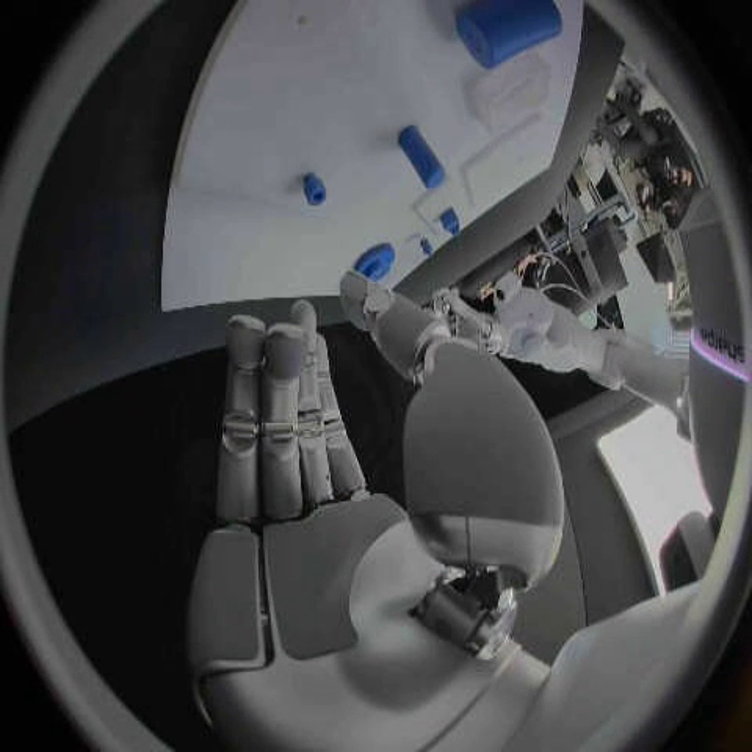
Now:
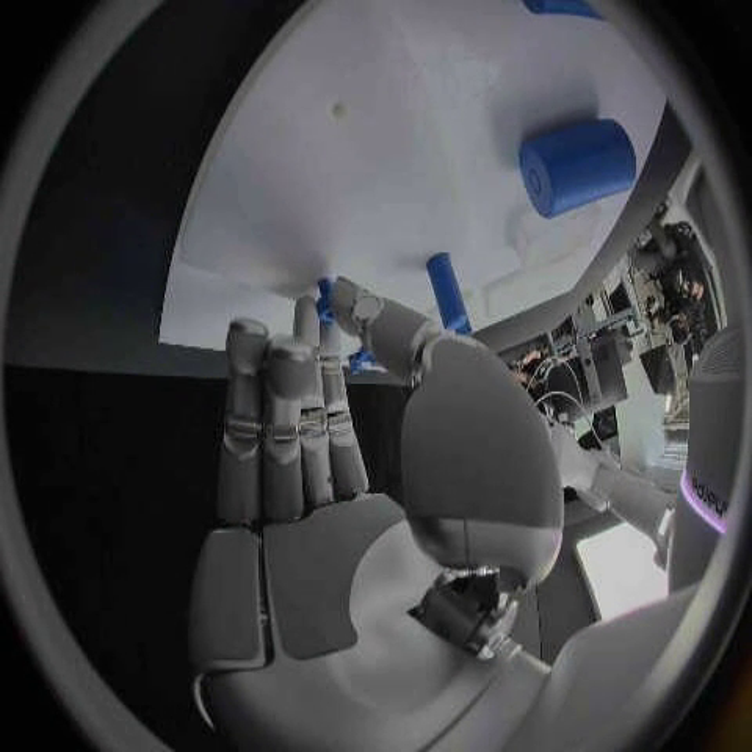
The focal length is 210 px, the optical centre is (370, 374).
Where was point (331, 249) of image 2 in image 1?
[309, 141]
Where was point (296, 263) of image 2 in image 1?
[280, 163]
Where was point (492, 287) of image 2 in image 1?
[468, 165]
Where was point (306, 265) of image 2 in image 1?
[289, 163]
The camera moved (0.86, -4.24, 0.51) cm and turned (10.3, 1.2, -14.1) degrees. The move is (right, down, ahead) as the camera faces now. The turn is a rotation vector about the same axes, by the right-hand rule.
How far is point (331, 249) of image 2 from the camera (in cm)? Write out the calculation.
In image 1: (309, 141)
Lens distortion: too large to triangulate
Depth ≈ 10.1 cm
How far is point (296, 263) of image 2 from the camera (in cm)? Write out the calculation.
In image 1: (280, 163)
Lens distortion: too large to triangulate
Depth ≈ 10.2 cm
